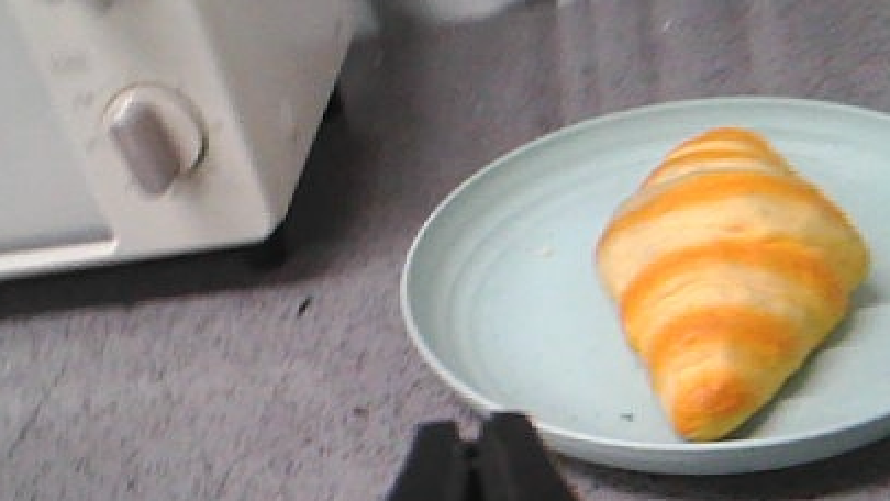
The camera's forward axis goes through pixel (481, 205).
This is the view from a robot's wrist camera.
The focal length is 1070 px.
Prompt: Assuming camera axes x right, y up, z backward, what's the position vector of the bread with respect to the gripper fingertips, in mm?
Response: (73, 14, -196)

